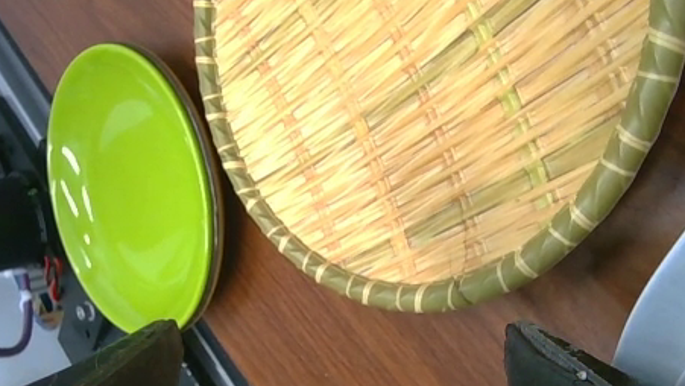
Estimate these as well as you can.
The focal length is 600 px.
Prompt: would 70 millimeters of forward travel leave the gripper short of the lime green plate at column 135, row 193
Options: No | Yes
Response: Yes

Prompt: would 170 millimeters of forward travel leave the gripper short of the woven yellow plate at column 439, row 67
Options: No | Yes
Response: No

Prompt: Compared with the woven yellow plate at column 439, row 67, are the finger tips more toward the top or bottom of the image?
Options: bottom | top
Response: bottom

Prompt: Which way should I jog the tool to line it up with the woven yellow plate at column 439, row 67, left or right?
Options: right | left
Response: right

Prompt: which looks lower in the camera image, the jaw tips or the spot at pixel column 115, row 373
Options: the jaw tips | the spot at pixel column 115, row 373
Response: the spot at pixel column 115, row 373

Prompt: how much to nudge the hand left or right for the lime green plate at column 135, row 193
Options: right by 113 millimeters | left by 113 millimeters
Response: left by 113 millimeters

